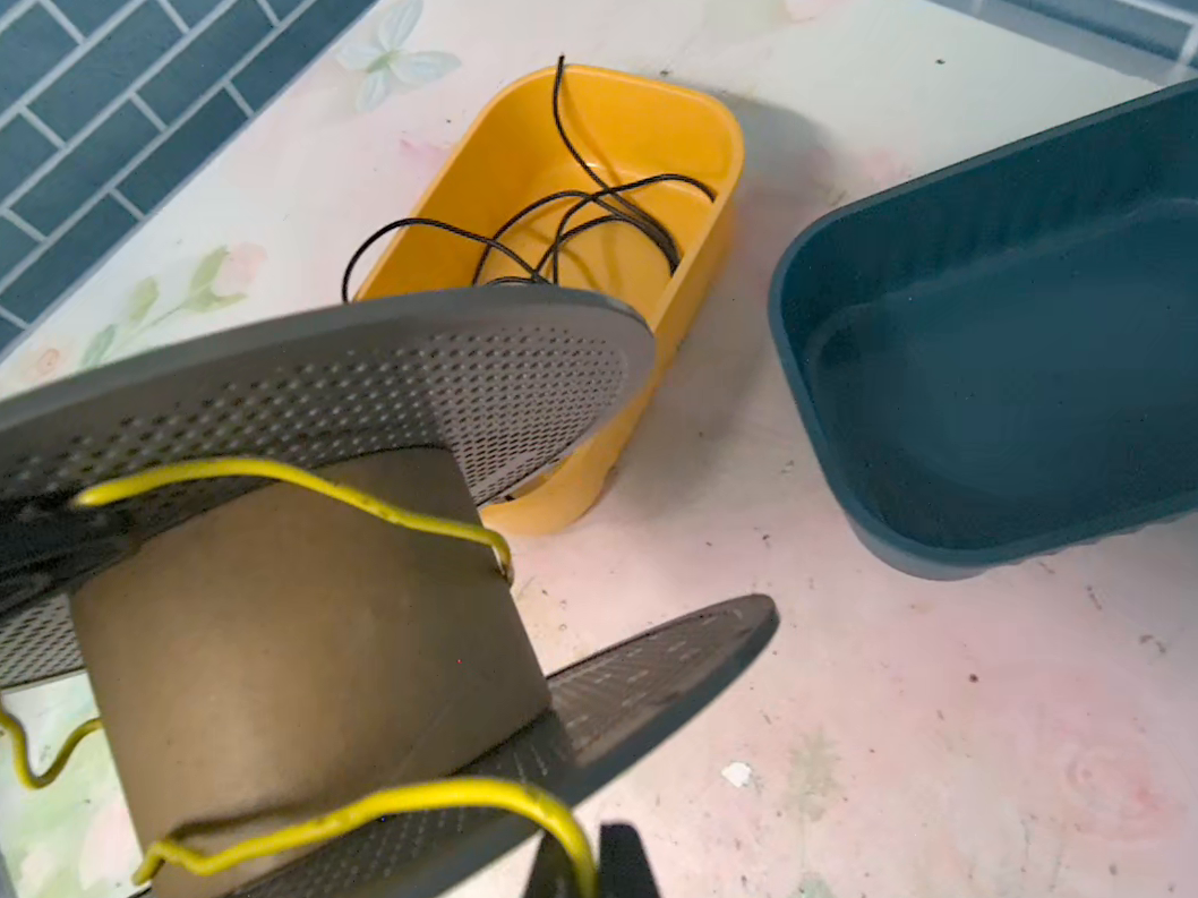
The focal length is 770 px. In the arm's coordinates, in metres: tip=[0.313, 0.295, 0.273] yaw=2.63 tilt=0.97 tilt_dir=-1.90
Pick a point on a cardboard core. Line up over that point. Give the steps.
Cardboard core: at (304, 643)
Where the gripper would land: (736, 859)
Error right in the image ~ -0.053 m
Error up in the image ~ 0.032 m
Image right, in the arm's axes = (cos(yaw), sin(yaw)) = (cos(2.63), sin(2.63)) = (-0.872, 0.490)
Image up, in the arm's axes = (-sin(yaw), cos(yaw)) = (-0.490, -0.872)
Move = error right * image right + error up * image up = -0.053 * (-0.872, 0.490) + 0.032 * (-0.490, -0.872) = (0.031, -0.054) m
Target = tip + move = (0.313, 0.295) + (0.031, -0.054) = (0.344, 0.241) m
Length of the move = sqrt(0.031**2 + (-0.054)**2) = 0.062 m
Lined up already (within 0.02 m)? 0.062 >= 0.02, so no
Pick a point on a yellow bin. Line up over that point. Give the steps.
Yellow bin: at (643, 129)
Where the gripper would land: (736, 859)
Error right in the image ~ -0.016 m
Error up in the image ~ 0.353 m
Image right, in the arm's axes = (cos(yaw), sin(yaw)) = (cos(2.63), sin(2.63)) = (-0.872, 0.490)
Image up, in the arm's axes = (-sin(yaw), cos(yaw)) = (-0.490, -0.872)
Move = error right * image right + error up * image up = -0.016 * (-0.872, 0.490) + 0.353 * (-0.490, -0.872) = (-0.159, -0.316) m
Target = tip + move = (0.313, 0.295) + (-0.159, -0.316) = (0.154, -0.021) m
Length of the move = sqrt((-0.159)**2 + (-0.316)**2) = 0.354 m
Lined up already (within 0.02 m)? 0.354 >= 0.02, so no
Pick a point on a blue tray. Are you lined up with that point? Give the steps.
Blue tray: at (1187, 304)
Where the gripper would land: (736, 859)
Error right in the image ~ 0.229 m
Error up in the image ~ 0.213 m
Image right, in the arm's axes = (cos(yaw), sin(yaw)) = (cos(2.63), sin(2.63)) = (-0.872, 0.490)
Image up, in the arm's axes = (-sin(yaw), cos(yaw)) = (-0.490, -0.872)
Move = error right * image right + error up * image up = 0.229 * (-0.872, 0.490) + 0.213 * (-0.490, -0.872) = (-0.304, -0.074) m
Target = tip + move = (0.313, 0.295) + (-0.304, -0.074) = (0.009, 0.221) m
Length of the move = sqrt((-0.304)**2 + (-0.074)**2) = 0.313 m
Lined up (within 0.02 m)? 0.313 >= 0.02, so no
